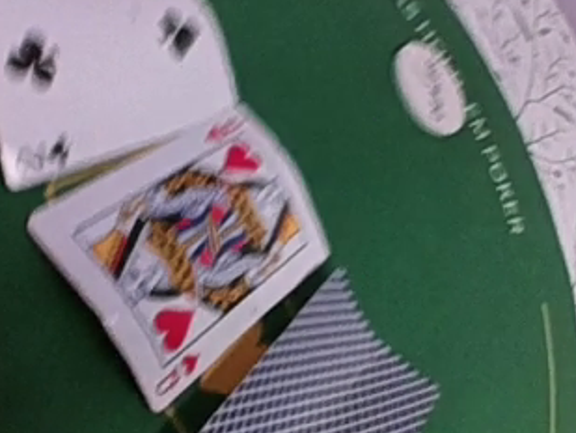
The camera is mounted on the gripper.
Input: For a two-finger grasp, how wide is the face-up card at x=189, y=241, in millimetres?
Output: around 58 millimetres
